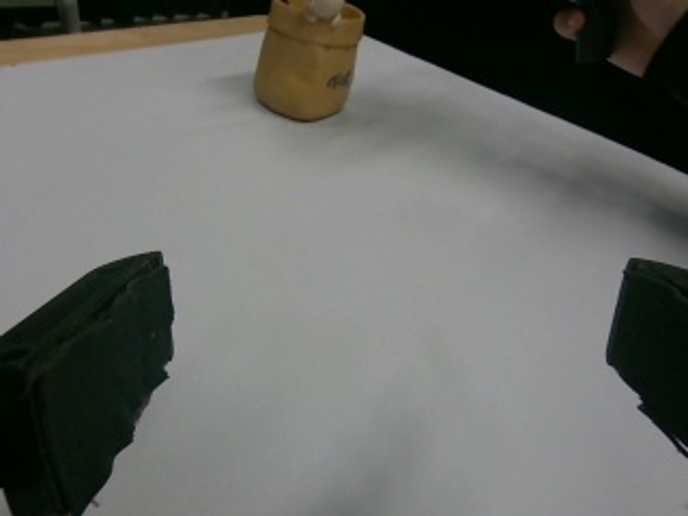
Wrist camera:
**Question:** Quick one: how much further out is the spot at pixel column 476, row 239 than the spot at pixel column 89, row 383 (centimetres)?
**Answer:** 23.2 cm more distance.

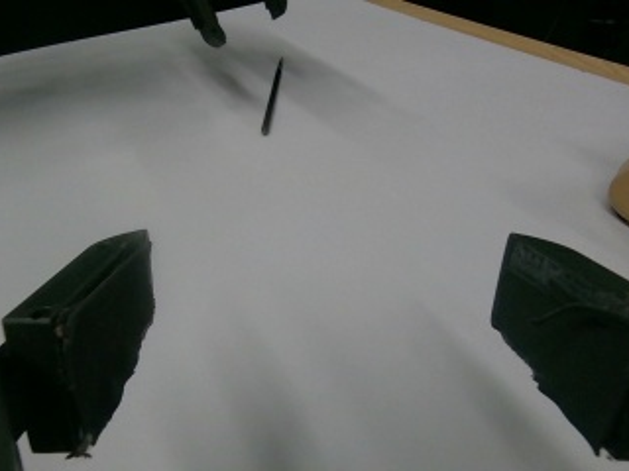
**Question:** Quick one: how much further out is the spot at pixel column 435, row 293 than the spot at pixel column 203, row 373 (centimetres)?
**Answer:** 3.4 cm more distance.

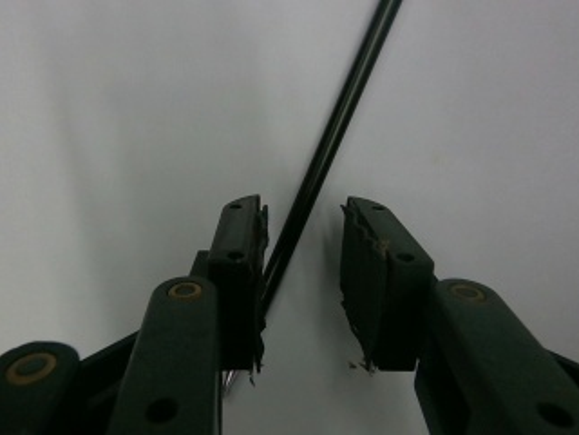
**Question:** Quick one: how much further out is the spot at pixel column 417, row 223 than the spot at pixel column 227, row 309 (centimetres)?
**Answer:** 4.0 cm more distance.

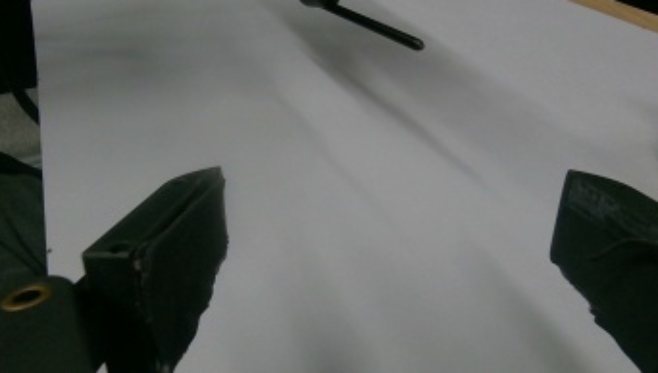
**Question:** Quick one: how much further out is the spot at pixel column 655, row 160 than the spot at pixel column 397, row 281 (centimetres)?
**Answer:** 4.9 cm more distance.

